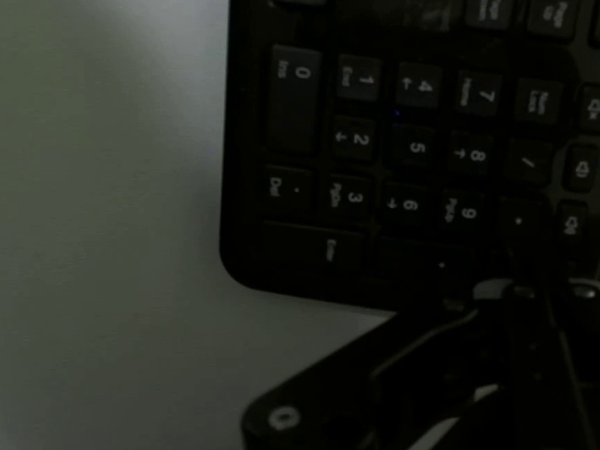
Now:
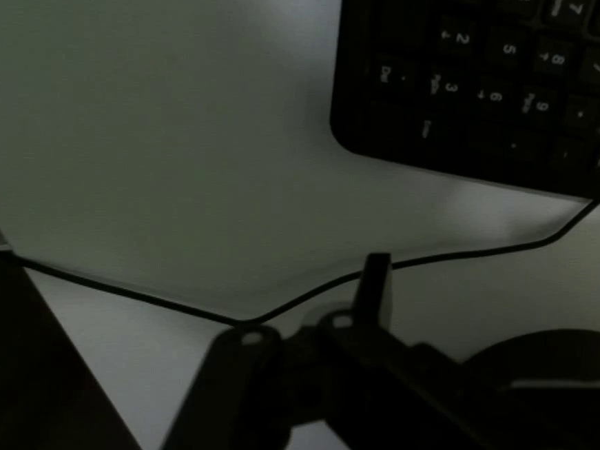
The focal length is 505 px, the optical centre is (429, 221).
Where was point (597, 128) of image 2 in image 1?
[544, 236]
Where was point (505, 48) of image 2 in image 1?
[413, 147]
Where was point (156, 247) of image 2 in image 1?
[16, 426]
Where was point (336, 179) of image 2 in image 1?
[239, 325]
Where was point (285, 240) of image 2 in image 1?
[179, 410]
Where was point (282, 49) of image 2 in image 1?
[168, 171]
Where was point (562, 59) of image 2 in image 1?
[483, 155]
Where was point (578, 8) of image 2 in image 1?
[491, 95]
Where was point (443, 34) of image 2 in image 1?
[338, 136]
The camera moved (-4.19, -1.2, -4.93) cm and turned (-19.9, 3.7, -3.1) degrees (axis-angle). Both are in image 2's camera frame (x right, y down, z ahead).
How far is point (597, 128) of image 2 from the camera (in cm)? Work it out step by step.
In image 1: (544, 236)
Lens distortion: small
Corrected for the turn = (544, 236) rotated by (19.9, -3.7, 3.1) degrees = (519, 62)
Disparity in x = 519 − 597 = -78 px
Pixels from centre = 519 − 429 = 90 px
Depth = (focal length × move right − pixels from centre × move ahead) ÷ disparity = (505 × (-4.19) − 90 × (-4.93)) ÷ (-78) = (-2115.95 − (-443.7)) ÷ (-78) = -1672.25 ÷ (-78) = 21.4 cm
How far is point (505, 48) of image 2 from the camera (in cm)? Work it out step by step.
In image 1: (413, 147)
Lens distortion: small
Corrected for the turn = (413, 147) rotated by (19.9, -3.7, 3.1) degrees = (386, -53)
Disparity in x = 386 − 505 = -119 px
Pixels from centre = 386 − 429 = -43 px
Depth = (focal length × move right − pixels from centre × move ahead) ÷ disparity = (505 × (-4.19) − (-43) × (-4.93)) ÷ (-119) = (-2115.95 − 211.99) ÷ (-119) = -2327.94 ÷ (-119) = 19.6 cm
